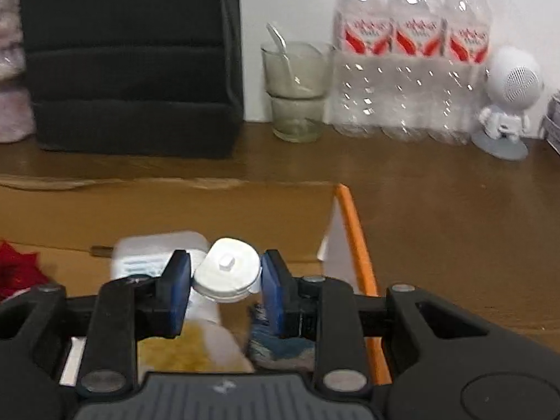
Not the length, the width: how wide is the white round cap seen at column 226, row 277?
2.1 cm
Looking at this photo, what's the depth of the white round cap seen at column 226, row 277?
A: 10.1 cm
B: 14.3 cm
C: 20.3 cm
B
